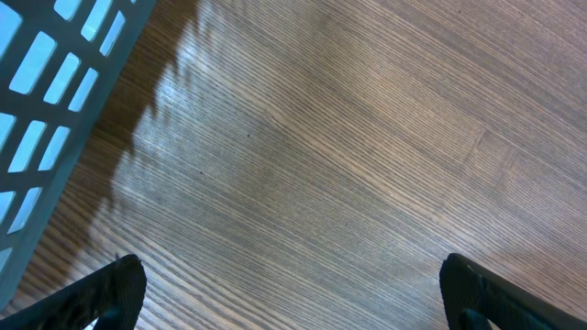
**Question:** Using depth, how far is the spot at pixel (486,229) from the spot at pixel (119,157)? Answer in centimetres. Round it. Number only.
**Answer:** 30

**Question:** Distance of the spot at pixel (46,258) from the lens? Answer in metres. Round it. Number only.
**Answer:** 0.21

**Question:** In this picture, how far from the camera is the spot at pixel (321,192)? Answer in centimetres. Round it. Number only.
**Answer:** 24

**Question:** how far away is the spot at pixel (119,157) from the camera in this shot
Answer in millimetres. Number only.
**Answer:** 218

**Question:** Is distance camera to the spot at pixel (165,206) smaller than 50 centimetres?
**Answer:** Yep.

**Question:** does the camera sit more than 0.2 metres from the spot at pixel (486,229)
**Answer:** Yep.

